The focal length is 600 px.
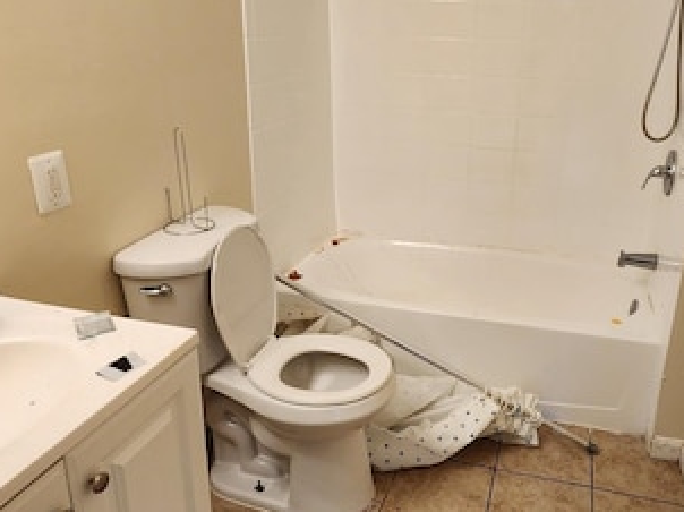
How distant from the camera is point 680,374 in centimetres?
178

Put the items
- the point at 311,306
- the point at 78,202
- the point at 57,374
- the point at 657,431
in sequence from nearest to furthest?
the point at 57,374 < the point at 78,202 < the point at 657,431 < the point at 311,306

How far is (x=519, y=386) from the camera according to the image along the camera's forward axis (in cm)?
211

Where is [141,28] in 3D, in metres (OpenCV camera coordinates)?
(-0.48, -0.57, 1.50)

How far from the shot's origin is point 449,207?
271 cm

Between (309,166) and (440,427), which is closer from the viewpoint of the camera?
(440,427)

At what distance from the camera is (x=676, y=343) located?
174 cm

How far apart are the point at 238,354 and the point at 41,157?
0.68 meters

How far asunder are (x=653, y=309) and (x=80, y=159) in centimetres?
189

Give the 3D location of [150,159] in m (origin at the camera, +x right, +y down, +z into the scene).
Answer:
(-0.48, -0.26, 1.61)

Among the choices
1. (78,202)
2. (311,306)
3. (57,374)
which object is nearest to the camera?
(57,374)

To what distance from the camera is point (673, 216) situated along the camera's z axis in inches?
76.2

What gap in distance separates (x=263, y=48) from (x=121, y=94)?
2.40 feet

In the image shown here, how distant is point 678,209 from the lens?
1.87 meters

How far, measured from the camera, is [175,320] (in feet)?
5.18

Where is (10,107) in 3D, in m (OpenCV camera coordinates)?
(-0.63, -0.29, 1.22)

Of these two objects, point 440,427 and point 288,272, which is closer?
point 440,427

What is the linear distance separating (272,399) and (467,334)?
82cm

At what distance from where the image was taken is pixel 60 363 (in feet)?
3.40

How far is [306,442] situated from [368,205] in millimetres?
1405

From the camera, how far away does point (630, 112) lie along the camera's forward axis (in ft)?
7.48

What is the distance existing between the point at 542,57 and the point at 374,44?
0.73 metres

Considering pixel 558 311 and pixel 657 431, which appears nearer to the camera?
pixel 657 431
